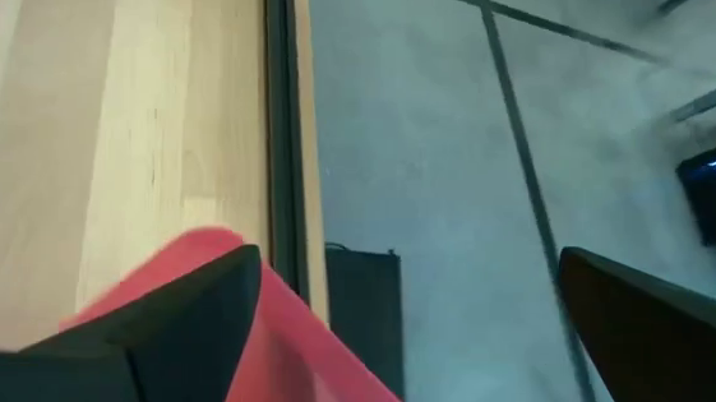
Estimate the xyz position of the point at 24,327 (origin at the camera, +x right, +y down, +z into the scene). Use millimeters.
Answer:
(-162, 61, 201)

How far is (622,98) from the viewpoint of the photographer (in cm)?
215.7

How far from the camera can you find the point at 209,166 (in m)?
0.267

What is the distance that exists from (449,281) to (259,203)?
113.8cm

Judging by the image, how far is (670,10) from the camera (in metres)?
2.722

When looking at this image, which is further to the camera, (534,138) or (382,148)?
(534,138)

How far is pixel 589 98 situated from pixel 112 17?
2214mm

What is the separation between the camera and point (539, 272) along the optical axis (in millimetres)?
1501

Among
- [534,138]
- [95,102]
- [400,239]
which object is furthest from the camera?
[534,138]

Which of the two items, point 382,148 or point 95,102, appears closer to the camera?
point 95,102

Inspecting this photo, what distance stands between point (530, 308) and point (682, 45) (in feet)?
7.616

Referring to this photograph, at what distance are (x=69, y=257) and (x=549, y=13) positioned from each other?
96.35 inches

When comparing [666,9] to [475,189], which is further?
[666,9]

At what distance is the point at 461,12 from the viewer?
1.827m

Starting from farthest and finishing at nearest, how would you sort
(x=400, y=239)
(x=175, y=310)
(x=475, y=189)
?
(x=475, y=189) > (x=400, y=239) > (x=175, y=310)

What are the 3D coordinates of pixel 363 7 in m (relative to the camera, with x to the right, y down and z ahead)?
(0.021, -0.736, 1.582)

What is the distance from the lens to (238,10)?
12.55 inches

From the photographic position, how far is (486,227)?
4.800 ft

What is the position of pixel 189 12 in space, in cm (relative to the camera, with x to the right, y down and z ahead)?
(-12.1, -13.6, 30.1)

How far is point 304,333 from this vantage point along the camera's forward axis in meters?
0.234

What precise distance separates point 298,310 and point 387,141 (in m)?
1.209

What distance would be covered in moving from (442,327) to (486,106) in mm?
922

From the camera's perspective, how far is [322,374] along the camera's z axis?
0.234 meters
